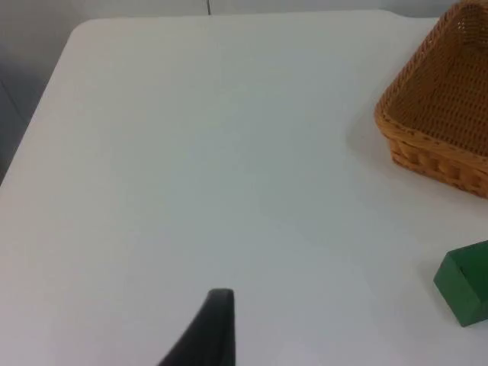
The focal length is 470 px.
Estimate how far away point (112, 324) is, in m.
0.42
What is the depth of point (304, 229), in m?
0.47
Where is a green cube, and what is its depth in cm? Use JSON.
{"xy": [465, 281], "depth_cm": 37.7}
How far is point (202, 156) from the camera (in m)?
0.55
